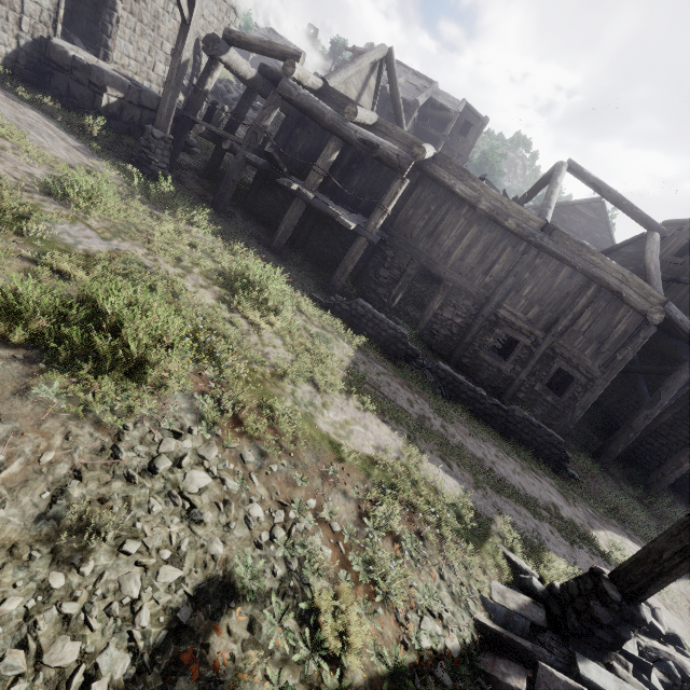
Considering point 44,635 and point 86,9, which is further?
point 86,9

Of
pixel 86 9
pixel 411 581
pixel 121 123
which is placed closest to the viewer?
pixel 411 581

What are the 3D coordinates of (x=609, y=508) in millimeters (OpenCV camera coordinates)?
(7894, 4871, 10289)

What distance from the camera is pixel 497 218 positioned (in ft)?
38.6

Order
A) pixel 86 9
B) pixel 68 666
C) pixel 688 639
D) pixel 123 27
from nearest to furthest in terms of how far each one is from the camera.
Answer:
1. pixel 68 666
2. pixel 688 639
3. pixel 123 27
4. pixel 86 9

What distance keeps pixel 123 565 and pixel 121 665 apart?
0.66 metres

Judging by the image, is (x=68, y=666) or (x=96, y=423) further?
(x=96, y=423)

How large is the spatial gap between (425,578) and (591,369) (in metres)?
11.4

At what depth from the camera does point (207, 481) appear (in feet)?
12.4

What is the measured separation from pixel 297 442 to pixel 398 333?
568 centimetres

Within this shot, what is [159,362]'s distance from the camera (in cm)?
436

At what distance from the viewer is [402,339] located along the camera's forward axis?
1002 cm

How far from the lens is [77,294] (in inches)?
191

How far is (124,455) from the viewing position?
346 centimetres

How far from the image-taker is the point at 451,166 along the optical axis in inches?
459

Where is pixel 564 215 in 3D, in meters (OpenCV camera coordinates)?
(17.34, -10.27, 27.27)

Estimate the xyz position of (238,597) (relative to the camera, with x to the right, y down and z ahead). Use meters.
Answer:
(-0.95, 2.27, 3.09)

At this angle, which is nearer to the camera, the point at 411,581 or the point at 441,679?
the point at 441,679

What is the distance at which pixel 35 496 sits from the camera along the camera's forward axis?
111 inches

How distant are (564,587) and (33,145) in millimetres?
12546

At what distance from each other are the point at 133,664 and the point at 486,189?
1347cm

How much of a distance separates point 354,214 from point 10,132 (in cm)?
833

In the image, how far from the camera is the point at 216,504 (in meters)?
3.64
